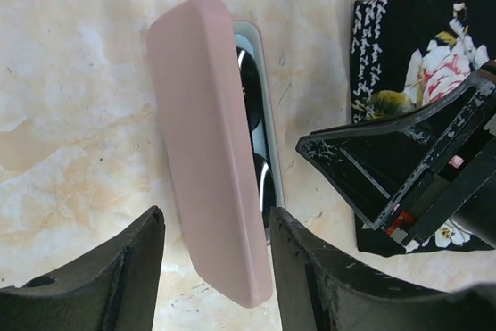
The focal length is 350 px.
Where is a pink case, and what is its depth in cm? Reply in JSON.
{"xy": [191, 50], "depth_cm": 16.6}
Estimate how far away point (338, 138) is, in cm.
23.0
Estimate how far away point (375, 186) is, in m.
0.214
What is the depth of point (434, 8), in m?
0.266
